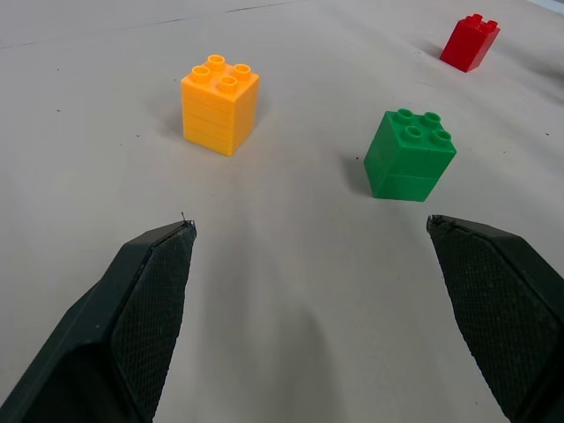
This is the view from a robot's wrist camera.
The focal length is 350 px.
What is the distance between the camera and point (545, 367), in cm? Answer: approx. 5.9 cm
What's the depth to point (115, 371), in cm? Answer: approx. 5.7 cm
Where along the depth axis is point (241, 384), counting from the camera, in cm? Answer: approx. 11.6 cm
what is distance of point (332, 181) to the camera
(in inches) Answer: approx. 7.7 in
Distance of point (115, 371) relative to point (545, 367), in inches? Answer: approx. 2.9 in
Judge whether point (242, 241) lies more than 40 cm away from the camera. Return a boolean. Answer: false
